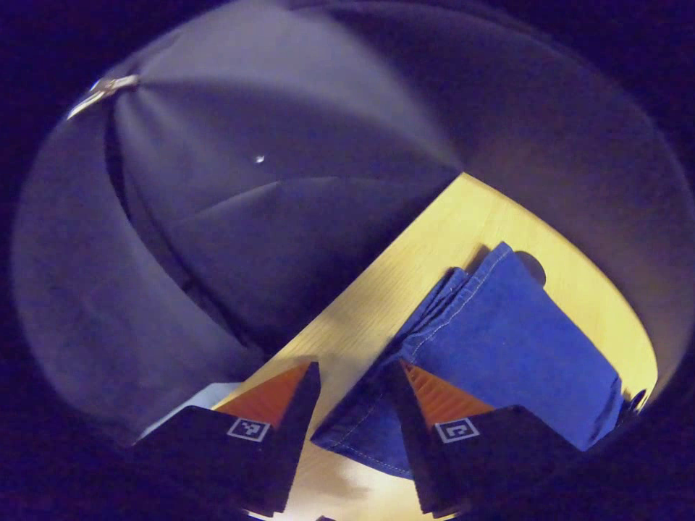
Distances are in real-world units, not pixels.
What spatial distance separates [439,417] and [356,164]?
34.8 cm

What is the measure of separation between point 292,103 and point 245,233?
0.766 ft

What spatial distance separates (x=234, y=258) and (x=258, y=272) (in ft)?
0.166

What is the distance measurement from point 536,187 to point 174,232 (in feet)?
1.733

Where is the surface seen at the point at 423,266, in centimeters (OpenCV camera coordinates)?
(7.8, 0.7, 22.7)

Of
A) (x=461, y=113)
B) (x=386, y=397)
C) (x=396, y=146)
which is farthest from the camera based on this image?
(x=396, y=146)

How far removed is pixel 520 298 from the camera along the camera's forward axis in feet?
0.626

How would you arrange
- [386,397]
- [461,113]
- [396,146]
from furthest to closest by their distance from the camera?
1. [396,146]
2. [461,113]
3. [386,397]

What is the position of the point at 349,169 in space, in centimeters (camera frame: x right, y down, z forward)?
(0.2, -15.8, 32.9)

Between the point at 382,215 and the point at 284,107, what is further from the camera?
the point at 382,215

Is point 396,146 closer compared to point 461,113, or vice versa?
point 461,113

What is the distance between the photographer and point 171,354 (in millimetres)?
321

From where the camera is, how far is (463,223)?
27.0cm

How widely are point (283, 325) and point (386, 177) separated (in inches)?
13.26

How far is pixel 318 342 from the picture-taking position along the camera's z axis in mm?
181

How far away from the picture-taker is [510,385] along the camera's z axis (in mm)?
141

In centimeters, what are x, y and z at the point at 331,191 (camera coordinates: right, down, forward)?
(-2.7, -12.5, 35.3)

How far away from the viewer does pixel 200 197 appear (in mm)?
279

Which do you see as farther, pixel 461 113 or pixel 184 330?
pixel 184 330

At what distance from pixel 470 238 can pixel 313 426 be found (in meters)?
0.279

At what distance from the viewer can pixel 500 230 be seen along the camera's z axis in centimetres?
26.6

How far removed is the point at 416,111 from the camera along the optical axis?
0.241 meters

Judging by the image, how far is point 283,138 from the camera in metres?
0.268
